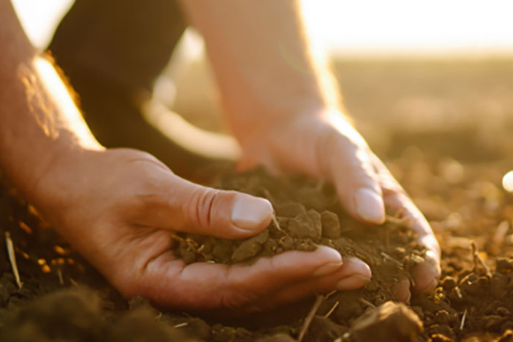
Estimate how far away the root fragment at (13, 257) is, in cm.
42.9
